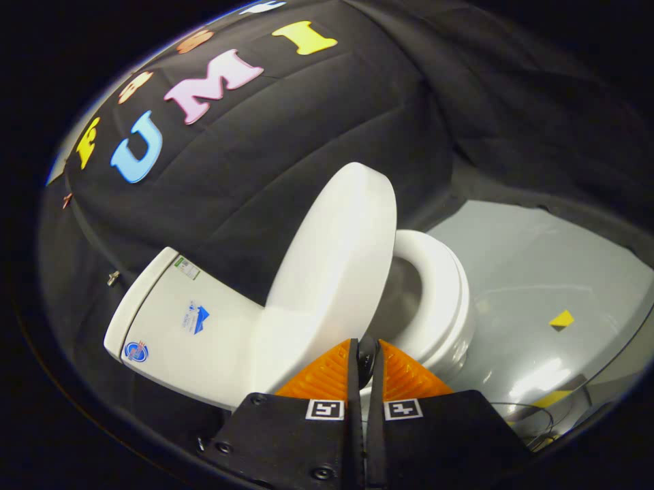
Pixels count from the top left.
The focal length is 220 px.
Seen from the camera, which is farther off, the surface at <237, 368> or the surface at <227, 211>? the surface at <227, 211>
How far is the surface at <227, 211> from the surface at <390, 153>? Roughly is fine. about 62 centimeters
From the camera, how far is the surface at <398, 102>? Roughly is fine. about 61 centimeters
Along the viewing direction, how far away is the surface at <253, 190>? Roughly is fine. about 71 centimeters
